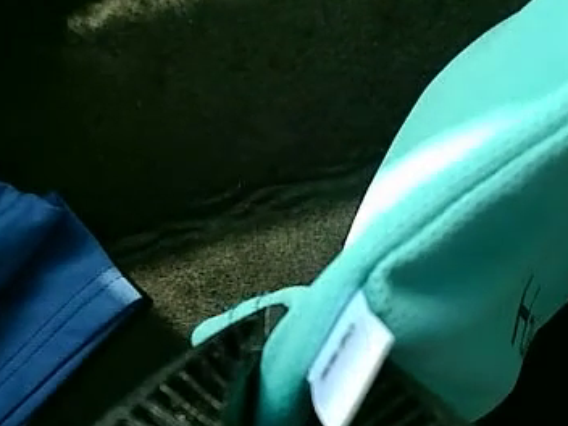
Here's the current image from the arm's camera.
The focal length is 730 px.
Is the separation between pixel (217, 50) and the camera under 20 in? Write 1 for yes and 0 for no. 1
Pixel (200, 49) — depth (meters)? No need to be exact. About 0.32 m
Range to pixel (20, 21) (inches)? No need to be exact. About 13 in
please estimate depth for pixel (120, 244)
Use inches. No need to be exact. About 13 in
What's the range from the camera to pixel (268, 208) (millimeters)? About 307 mm
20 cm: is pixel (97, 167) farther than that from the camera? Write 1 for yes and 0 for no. 1
